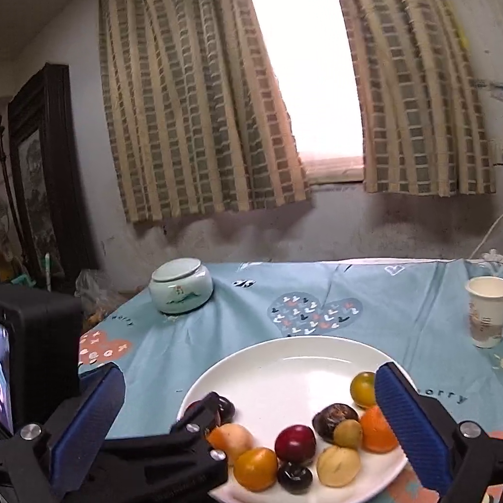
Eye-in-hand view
In comparison with the pale green lidded jar, is the white plate @ <290, 373> positioned left or right in the photo? -> Right
Looking at the picture, would you say the paper cup is left or right of the white plate @ <290, 373>? -> Right
Does the pale green lidded jar span more than 8 cm in width? -> Yep
To be at the pale green lidded jar, must the white plate @ <290, 373> go farther from the camera or closer to it? -> Farther
Vertically in the image, from the pale green lidded jar to the white plate @ <290, 373>: up or down? -> Down
